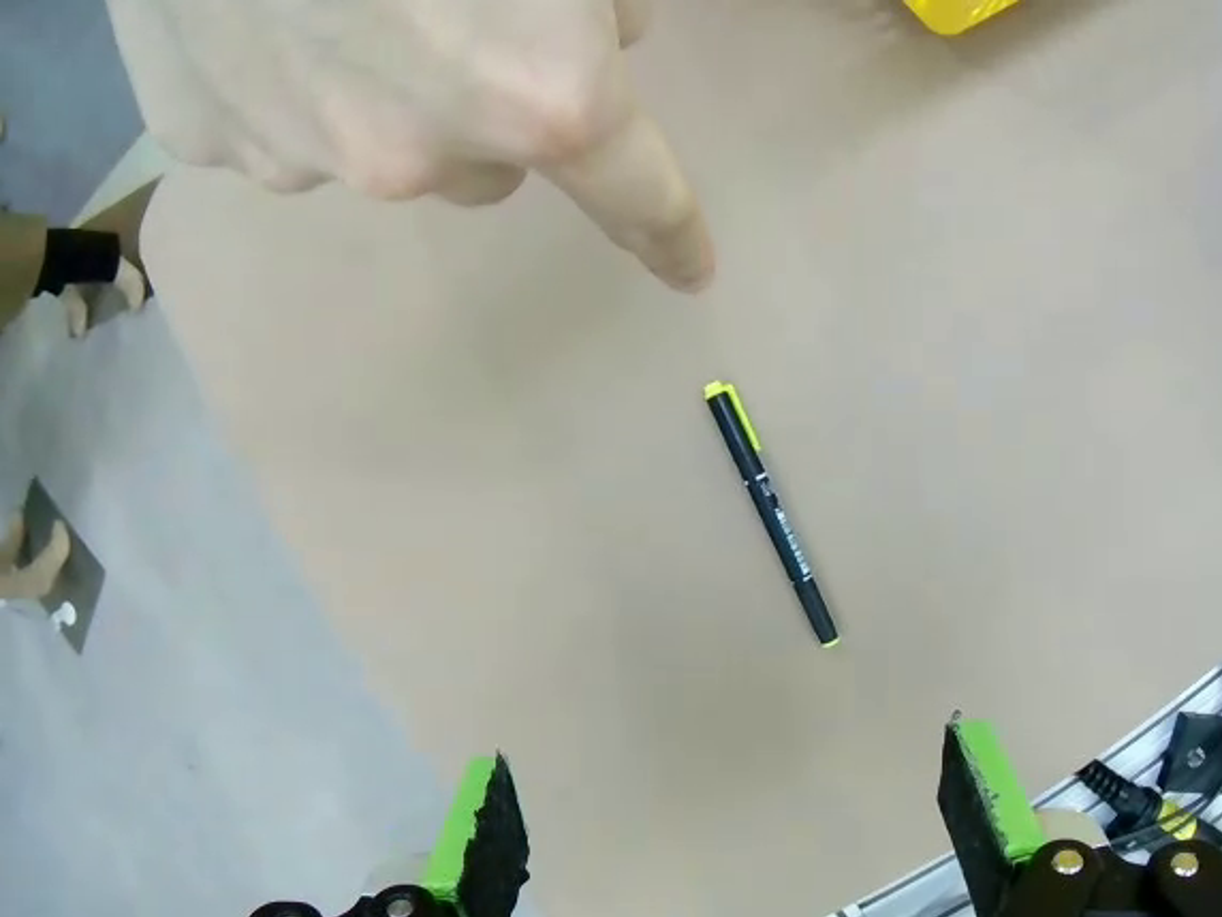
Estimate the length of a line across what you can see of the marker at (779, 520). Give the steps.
Physical span ≈ 13.4 cm
Edges: (714, 381), (837, 642)
Apparent span = √((837 − 714)² + (642 − 381)²) = 289 px
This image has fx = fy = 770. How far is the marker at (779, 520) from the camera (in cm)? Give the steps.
Depth = focal length × physical span ÷ apparent span = 770 × 13.4 ÷ 289 = 35.7 cm
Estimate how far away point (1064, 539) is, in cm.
34.0
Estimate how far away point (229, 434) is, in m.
0.40
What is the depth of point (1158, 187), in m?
0.31
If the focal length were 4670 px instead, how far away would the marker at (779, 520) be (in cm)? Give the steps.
Depth = focal length × physical span ÷ apparent span = 4670 × 13.4 ÷ 289 = 216.5 cm
